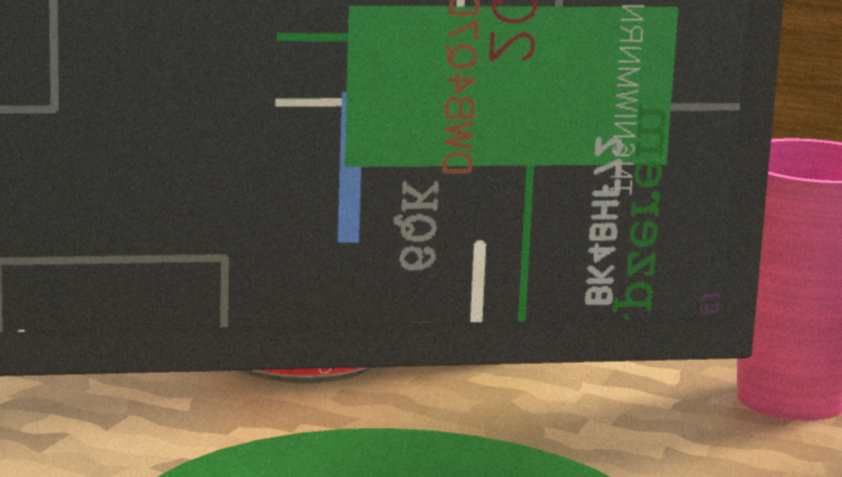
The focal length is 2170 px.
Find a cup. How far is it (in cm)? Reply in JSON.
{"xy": [798, 287], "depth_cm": 86.3}
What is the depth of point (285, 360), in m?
0.532
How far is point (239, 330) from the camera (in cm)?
52.8
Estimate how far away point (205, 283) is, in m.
0.522
